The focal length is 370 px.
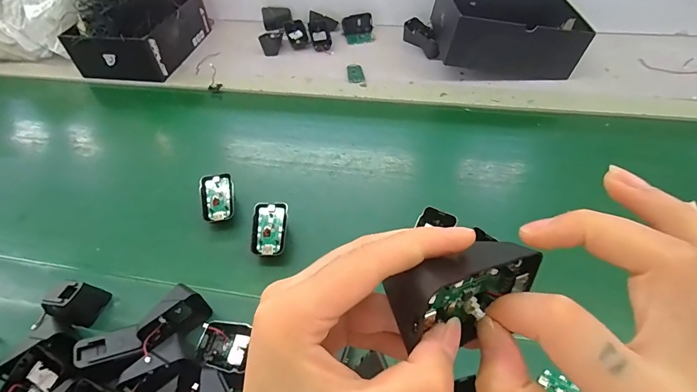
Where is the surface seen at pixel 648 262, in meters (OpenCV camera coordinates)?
(0.101, 0.022, 0.125)

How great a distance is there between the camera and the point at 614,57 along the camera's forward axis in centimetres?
71.3

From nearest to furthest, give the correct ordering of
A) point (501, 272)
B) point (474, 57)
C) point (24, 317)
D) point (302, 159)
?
point (501, 272) < point (24, 317) < point (302, 159) < point (474, 57)

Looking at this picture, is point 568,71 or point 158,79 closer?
point 568,71

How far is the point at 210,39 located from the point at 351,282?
0.891m

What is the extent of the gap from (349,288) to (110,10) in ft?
2.639

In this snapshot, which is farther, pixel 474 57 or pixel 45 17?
pixel 45 17

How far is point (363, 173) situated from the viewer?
563 mm

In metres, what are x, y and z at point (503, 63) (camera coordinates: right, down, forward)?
(0.276, -0.236, 0.662)

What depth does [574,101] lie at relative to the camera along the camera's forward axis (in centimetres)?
63.3

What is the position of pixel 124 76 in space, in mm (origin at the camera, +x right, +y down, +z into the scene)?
(-460, -245, 763)

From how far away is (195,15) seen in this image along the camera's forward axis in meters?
0.820

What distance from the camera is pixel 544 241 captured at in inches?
5.84

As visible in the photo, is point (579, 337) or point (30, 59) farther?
point (30, 59)

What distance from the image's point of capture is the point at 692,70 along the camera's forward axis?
27.21 inches

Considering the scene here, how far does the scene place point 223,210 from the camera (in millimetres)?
506

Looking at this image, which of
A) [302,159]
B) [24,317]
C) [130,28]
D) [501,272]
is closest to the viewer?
[501,272]

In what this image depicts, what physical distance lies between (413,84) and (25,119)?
962 mm

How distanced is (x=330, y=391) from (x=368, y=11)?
841mm

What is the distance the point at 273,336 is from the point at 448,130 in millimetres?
631

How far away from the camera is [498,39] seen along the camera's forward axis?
2.074 ft

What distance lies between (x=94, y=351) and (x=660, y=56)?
1.017 m

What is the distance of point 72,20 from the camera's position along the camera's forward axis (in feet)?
2.413
